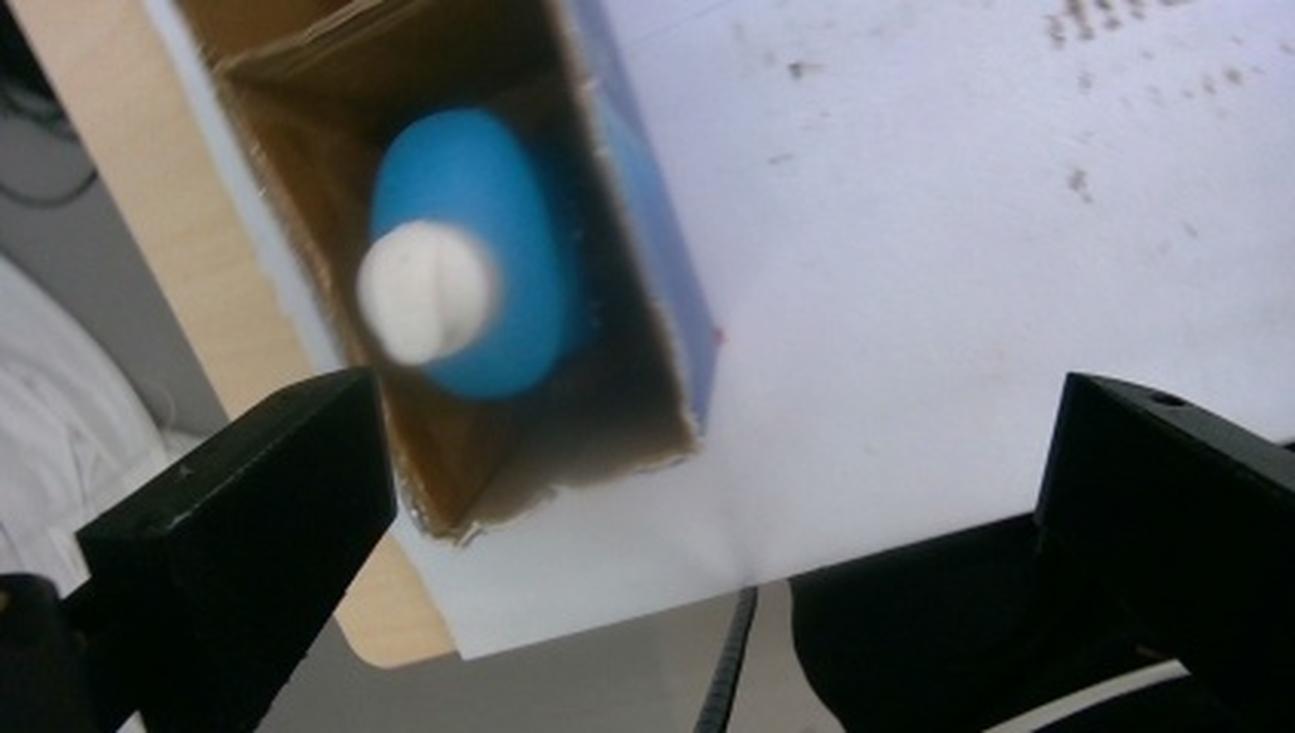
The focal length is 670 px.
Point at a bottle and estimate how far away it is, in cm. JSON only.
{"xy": [474, 313], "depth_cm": 15.9}
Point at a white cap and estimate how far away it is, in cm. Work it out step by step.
Position in the image: (429, 282)
Opposite edges: (407, 223), (446, 355)
Size in the image = √((446 − 407)² + (355 − 223)²) = 138 px
Physical size ≈ 3.2 cm
Distance = focal length × physical size ÷ size in the image = 670 × 3.2 ÷ 138 = 15.5 cm
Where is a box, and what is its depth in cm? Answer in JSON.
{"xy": [331, 68], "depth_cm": 20.0}
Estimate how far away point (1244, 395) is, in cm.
33.4
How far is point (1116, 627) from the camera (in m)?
0.463
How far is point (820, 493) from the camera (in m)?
0.368
